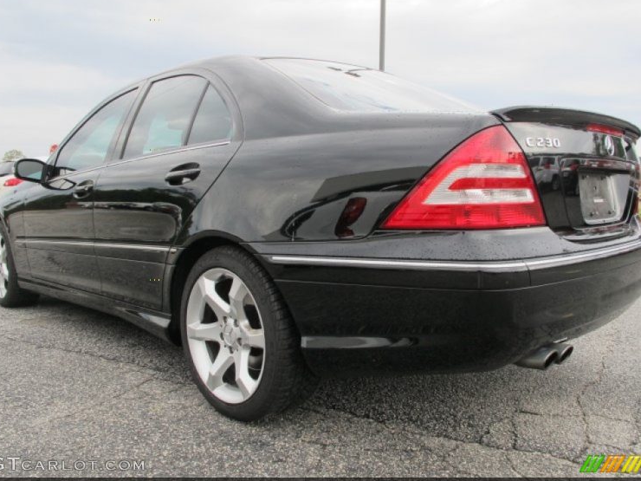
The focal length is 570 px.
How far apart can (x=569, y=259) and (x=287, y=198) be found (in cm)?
96

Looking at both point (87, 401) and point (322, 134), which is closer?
point (322, 134)

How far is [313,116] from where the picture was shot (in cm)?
212

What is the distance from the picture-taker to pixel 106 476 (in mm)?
1850

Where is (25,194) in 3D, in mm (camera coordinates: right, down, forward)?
(-2006, -313, 3903)

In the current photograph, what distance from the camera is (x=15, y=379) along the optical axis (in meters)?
2.70

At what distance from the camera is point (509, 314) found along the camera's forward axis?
5.52ft

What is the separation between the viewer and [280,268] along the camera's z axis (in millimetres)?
1993

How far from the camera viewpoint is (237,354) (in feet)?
7.34

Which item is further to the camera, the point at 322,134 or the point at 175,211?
the point at 175,211

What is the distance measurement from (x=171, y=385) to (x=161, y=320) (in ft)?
1.00

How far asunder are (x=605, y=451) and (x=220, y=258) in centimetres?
156

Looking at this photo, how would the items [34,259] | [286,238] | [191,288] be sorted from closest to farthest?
[286,238] < [191,288] < [34,259]

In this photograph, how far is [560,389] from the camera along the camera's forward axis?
8.51ft

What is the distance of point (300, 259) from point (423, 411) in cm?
88

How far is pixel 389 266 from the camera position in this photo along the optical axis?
5.82 ft

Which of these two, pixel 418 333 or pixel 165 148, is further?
pixel 165 148

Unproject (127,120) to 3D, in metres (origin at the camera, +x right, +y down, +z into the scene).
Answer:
(-1.06, -0.66, 3.14)

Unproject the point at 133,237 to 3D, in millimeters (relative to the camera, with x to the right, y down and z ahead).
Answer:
(-882, -17, 2711)

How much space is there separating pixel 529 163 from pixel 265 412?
4.17ft

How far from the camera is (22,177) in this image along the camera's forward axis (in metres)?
3.70

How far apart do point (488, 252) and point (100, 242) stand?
208 centimetres

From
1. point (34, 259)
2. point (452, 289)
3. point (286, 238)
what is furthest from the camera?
point (34, 259)
